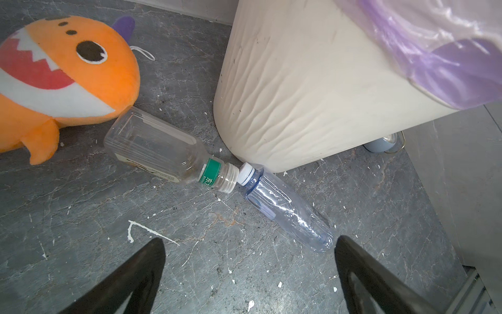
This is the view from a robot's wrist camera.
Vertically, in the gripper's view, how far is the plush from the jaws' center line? up by 0.074 meters
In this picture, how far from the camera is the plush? 0.168 meters
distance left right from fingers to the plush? left by 0.171 meters
